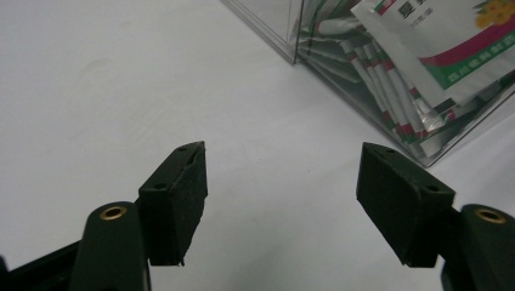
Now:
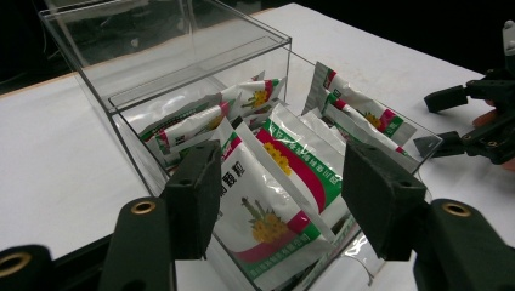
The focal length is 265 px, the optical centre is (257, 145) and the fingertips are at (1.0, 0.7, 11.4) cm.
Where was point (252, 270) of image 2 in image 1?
[452, 74]
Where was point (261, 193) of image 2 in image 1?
out of view
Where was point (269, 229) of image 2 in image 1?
[507, 6]
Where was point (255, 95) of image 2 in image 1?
out of view
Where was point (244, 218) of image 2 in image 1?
[467, 7]
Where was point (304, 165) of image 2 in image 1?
out of view
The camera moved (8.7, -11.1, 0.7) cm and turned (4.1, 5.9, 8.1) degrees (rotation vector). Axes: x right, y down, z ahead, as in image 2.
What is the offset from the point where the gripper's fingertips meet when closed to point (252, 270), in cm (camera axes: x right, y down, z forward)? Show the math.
In image 1: (452, 74)
Lens distortion: small
With the camera's turn undone = (452, 74) rotated by (-4.1, -5.9, -8.1) degrees = (400, 75)
Shift in y = 75 - 270 = -195 px
Pixels from centre = 75 - 145 = -70 px
Depth = (focal length * move down - pixels from centre * move ahead) / shift = (265 * (-11.1) - (-70) * 0.7) / (-195) = (-2941.5 - (-49)) / (-195) = -2892.5 / (-195) = 14.8 cm
Right of the camera = (x - centre x) * depth / focal length = (252 - 257) * 14.8 / 265 = -0.3 cm
Down from the camera = (y - centre y) * depth / focal length = (270 - 145) * 14.8 / 265 = 7.0 cm
From the fingertips = (right, down, depth) - fingertips = (-0.3, 7.0, 14.8) - (1.0, 0.7, 11.4) = (-1.3, 6.3, 3.4) cm
Between the fingers? no
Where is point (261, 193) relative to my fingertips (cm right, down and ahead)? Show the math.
In image 1: out of view, so can't triangulate
Estimated depth ≈ 12.8 cm
Right of the camera = (x - centre x) * depth / focal length = (261 - 257) * 12.8 / 265 = 0.2 cm
Down from the camera = (y - centre y) * depth / focal length = (193 - 145) * 12.8 / 265 = 2.3 cm
From the fingertips = (right, down, depth) - fingertips = (0.2, 2.3, 12.8) - (1.0, 0.7, 11.4) = (-0.8, 1.6, 1.4) cm
Between the fingers? no
